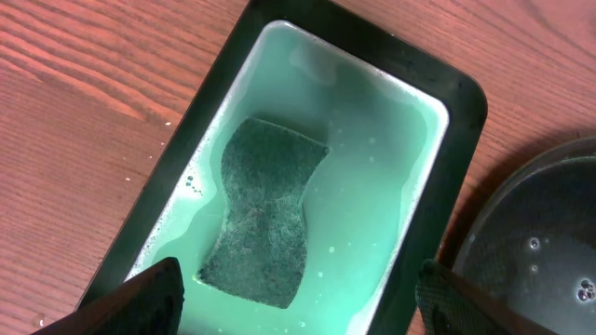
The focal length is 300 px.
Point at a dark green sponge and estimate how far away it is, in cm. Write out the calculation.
Pixel: (265, 209)
Opposite edges: (245, 298), (281, 127)
Apparent span = √((281 - 245)² + (298 - 127)²) = 175 px
Real span ≈ 11.0 cm
Distance = focal length × real span / apparent span = 300 × 11.0 / 175 = 18.9 cm
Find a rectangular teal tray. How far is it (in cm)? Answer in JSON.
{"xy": [428, 121], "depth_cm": 24.7}
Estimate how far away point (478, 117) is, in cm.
21.9
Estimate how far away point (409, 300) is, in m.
0.210
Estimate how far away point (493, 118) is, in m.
0.264
